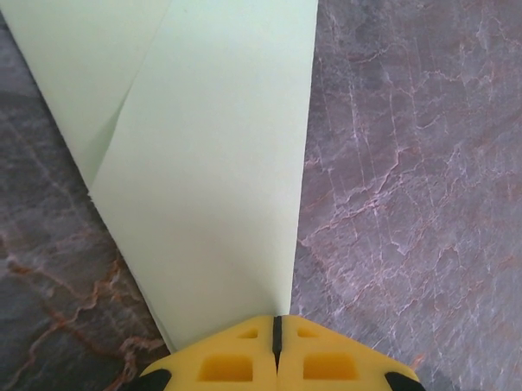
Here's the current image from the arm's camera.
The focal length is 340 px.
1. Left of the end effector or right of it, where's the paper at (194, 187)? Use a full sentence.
In the photo, the paper at (194, 187) is found to the left of the gripper.
